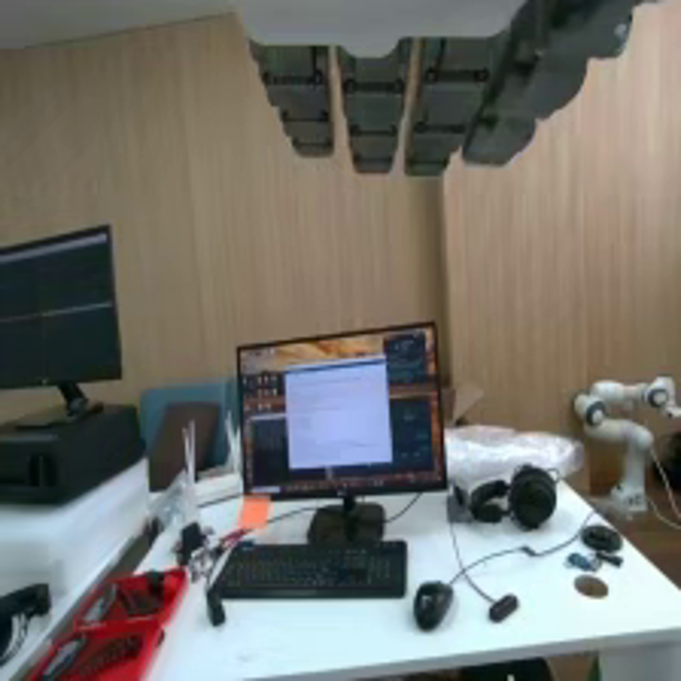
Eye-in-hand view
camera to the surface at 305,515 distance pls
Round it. Approximately 118 centimeters.
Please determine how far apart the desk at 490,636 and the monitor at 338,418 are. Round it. Roughly 50 centimeters.
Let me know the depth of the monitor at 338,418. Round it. I'd estimate 107 centimeters.
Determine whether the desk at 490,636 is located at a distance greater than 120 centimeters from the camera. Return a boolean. False
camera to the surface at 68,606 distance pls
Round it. It's about 94 centimeters away.
